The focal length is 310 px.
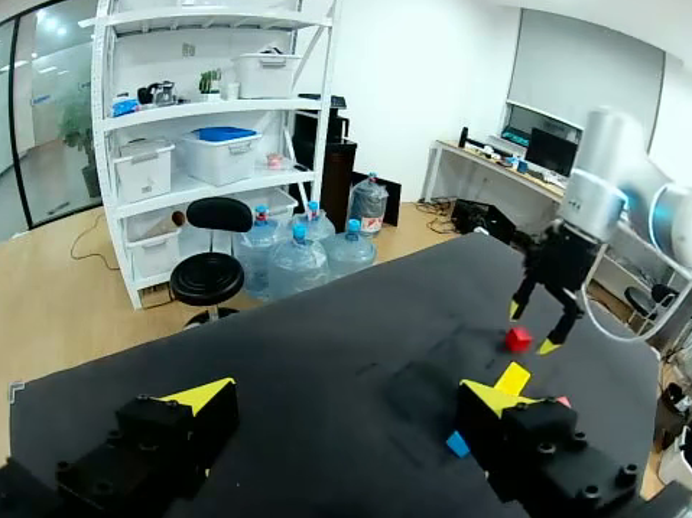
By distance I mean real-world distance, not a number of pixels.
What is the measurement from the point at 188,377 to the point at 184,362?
2.6cm

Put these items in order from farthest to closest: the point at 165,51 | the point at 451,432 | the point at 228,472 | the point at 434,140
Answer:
the point at 434,140 > the point at 165,51 > the point at 451,432 > the point at 228,472

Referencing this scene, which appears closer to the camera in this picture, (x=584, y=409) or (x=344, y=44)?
(x=584, y=409)

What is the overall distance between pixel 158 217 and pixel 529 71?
11.042ft

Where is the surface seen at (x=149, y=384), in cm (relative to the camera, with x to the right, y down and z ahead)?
(-25.7, 16.1, 31.1)

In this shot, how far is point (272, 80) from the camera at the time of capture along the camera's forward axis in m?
1.22

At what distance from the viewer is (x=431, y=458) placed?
289mm

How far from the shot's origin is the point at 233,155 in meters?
1.29

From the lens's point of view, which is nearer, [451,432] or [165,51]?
[451,432]

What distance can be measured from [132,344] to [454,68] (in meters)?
3.07

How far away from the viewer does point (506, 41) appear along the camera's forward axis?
2.20 meters

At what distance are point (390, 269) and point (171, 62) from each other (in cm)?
162.9

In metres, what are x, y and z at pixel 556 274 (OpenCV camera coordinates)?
(0.301, 0.019, 0.359)

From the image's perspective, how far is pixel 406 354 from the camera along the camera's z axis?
0.43 metres

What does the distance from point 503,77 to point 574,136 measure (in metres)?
0.95

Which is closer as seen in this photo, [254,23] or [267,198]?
[254,23]

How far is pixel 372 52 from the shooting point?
1.83 meters

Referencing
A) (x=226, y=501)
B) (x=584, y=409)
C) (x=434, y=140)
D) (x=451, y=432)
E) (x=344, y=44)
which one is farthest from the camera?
(x=434, y=140)

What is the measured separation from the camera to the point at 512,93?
245.5 cm

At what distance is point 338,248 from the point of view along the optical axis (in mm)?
1415

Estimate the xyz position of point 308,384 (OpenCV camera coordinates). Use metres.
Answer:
(-0.048, 0.161, 0.365)

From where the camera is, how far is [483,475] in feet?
0.88

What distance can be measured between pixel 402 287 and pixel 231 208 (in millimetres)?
857
